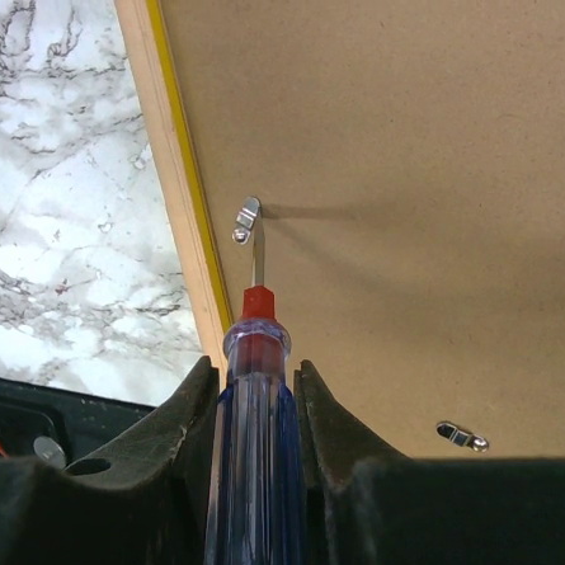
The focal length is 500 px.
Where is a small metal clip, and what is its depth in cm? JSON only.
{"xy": [448, 431], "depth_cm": 23.4}
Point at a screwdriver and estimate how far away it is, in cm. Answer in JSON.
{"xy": [255, 511], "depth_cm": 10.1}
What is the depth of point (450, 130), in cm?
18.7
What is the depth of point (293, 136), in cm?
21.1
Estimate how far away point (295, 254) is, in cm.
23.2
